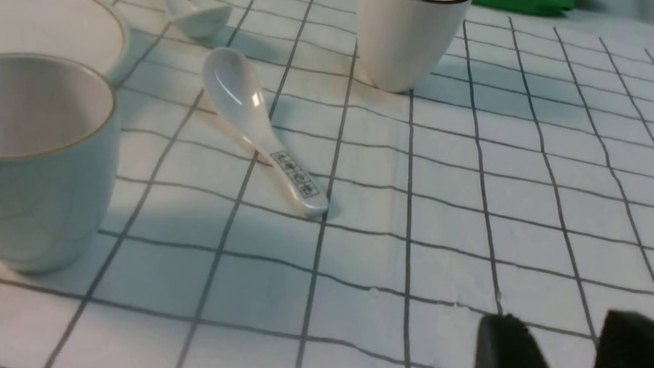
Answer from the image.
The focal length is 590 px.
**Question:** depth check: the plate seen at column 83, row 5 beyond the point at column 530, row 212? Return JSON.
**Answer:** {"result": true}

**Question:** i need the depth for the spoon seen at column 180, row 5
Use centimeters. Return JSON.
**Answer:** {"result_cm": 47.4}

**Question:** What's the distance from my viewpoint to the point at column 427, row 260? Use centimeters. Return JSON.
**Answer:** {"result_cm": 30.9}

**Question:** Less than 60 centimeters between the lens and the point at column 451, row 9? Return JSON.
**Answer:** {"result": true}

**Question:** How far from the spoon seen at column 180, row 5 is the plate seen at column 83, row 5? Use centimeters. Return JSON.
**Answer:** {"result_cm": 7.9}

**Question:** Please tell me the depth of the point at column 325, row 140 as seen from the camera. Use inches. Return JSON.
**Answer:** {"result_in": 14.8}

